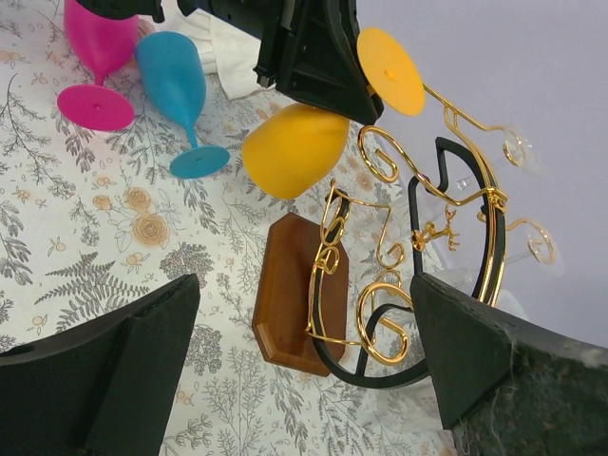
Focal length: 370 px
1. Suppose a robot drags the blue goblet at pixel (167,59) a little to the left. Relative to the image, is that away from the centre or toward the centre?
Away from the centre.
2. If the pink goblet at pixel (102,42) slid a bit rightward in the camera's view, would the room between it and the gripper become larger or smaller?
Smaller.
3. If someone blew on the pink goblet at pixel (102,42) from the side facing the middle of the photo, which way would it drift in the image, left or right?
Left.
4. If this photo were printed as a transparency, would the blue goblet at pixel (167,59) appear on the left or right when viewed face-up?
Left.
